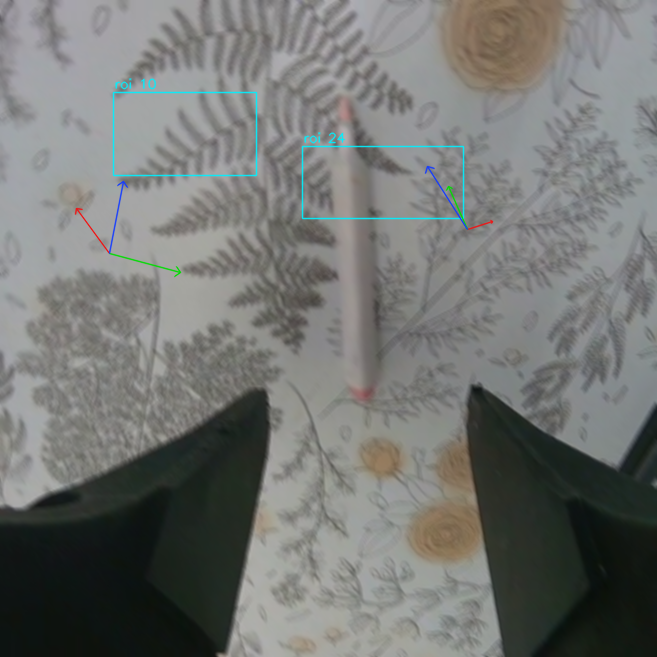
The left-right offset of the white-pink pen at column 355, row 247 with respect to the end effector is 0.2in left.
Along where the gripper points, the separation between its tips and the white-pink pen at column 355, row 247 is 2.9in.
